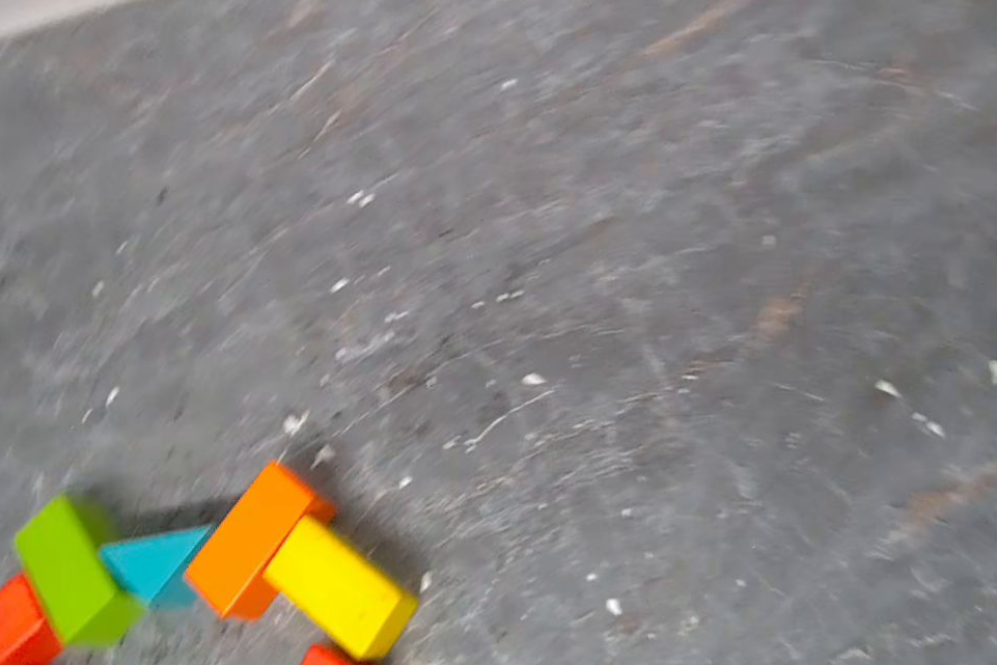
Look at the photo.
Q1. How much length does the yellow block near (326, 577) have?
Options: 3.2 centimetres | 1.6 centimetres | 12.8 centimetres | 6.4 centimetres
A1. 6.4 centimetres

